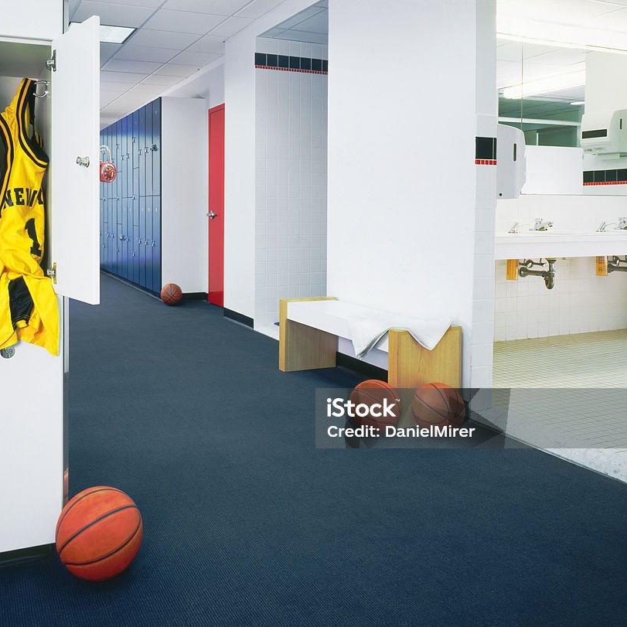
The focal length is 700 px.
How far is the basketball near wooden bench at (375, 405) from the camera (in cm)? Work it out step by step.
Endpoints: (375, 379), (375, 429)
Actual span ≈ 25.0 cm
Span in pixels = 429 - 379 = 50 px
Distance = focal length * actual span / span in pixels = 700 * 25.0 / 50 = 350.0 cm
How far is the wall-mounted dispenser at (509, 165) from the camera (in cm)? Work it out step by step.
Endpoints: (511, 126), (512, 198)
Actual span ≈ 39.5 cm
Span in pixels = sqrt((512 - 511)^2 + (198 - 126)^2) = 72 px
Distance = focal length * actual span / span in pixels = 700 * 39.5 / 72 = 384.0 cm
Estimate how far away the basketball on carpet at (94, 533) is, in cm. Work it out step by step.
Endpoints: (99, 485), (99, 581)
Actual span ≈ 27.5 cm
Span in pixels = 581 - 485 = 96 px
Distance = focal length * actual span / span in pixels = 700 * 27.5 / 96 = 200.5 cm
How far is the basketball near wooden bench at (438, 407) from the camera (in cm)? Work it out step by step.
Endpoints: (411, 404), (465, 404)
Actual span ≈ 26.6 cm
Span in pixels = 465 - 411 = 54 px
Distance = focal length * actual span / span in pixels = 700 * 26.6 / 54 = 344.8 cm
